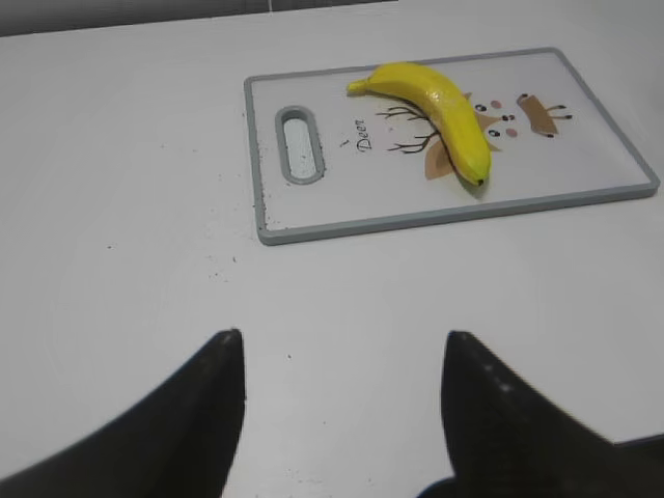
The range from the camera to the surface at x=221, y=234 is 17 in.
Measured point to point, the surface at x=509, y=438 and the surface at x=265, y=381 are 12 in apart.
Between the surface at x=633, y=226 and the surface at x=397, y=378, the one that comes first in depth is the surface at x=397, y=378.
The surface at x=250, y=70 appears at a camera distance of 23 in.
